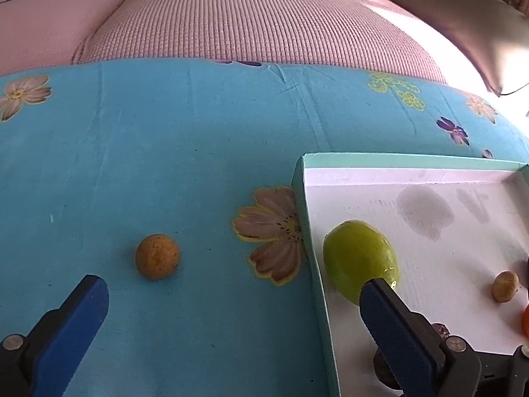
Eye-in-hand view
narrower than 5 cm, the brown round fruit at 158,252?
yes
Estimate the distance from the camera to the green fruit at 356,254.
15 cm or so.
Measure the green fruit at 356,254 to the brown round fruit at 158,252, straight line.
11 cm
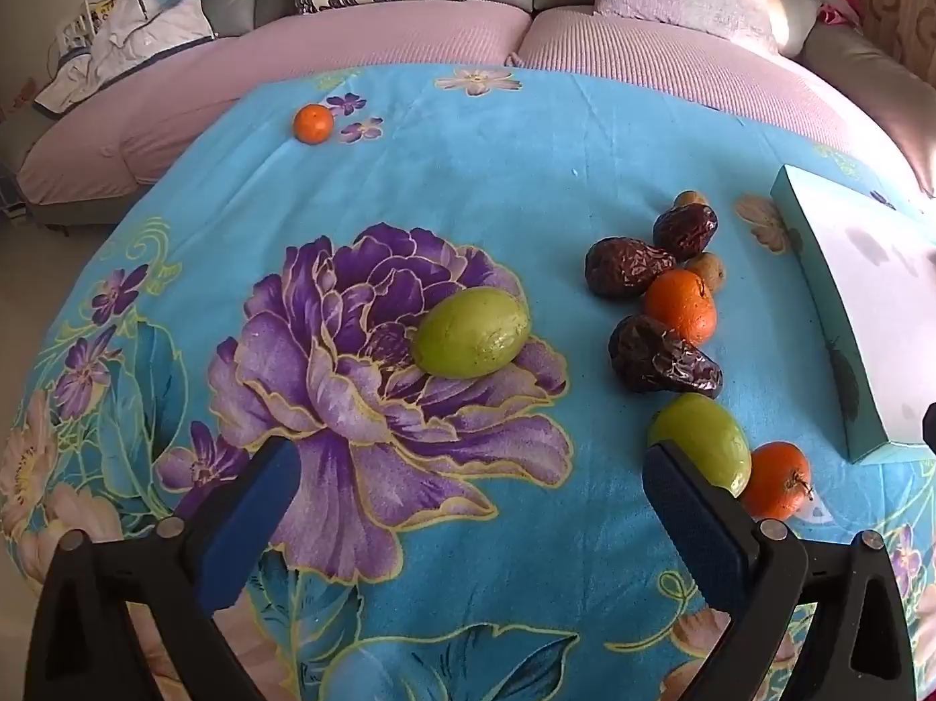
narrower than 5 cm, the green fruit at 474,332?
yes
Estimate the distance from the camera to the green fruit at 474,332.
17 cm or so.
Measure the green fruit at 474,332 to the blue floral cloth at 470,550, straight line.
9 cm
